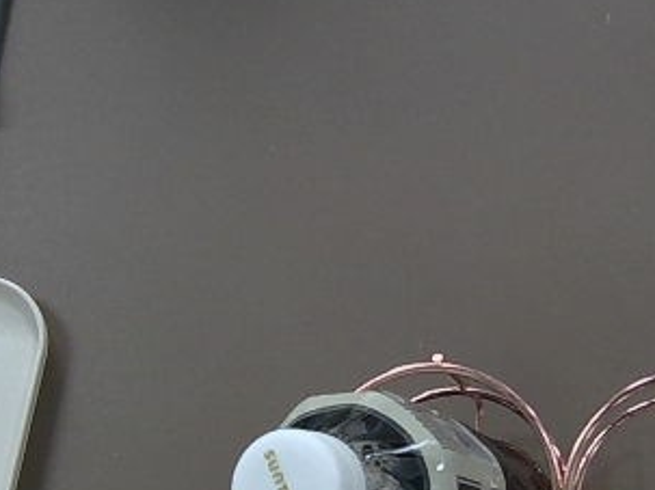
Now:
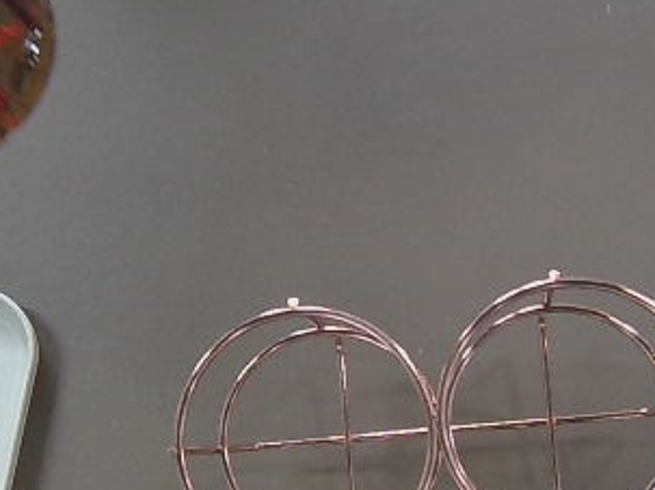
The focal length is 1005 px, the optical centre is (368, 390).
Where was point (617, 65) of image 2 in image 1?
[615, 73]
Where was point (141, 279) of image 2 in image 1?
[150, 272]
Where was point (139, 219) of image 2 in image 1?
[148, 213]
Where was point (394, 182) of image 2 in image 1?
[398, 182]
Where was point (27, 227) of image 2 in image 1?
[38, 220]
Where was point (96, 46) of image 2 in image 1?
[108, 44]
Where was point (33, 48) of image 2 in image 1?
moved
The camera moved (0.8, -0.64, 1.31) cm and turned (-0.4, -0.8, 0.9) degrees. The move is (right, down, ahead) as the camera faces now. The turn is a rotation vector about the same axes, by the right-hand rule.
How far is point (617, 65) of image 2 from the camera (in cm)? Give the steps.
In image 1: (615, 73)
Lens distortion: small
Corrected for the turn = (615, 73) rotated by (0.4, 0.8, -0.9) degrees = (625, 60)
Shift in x = 625 - 617 = 8 px, too small to triangulate
Depth ~ 48.1 cm
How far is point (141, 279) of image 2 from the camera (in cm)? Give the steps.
In image 1: (150, 272)
Lens distortion: small
Corrected for the turn = (150, 272) rotated by (0.4, 0.8, -0.9) degrees = (163, 269)
Shift in x = 163 - 141 = 22 px
Pixels from centre = 163 - 368 = -205 px
Depth = (focal length * move right - pixels from centre * move ahead) / shift = (1005 * 0.8 - (-205) * 1.31) / 22 = (804 - (-268.55)) / 22 = 1072.55 / 22 = 48.8 cm
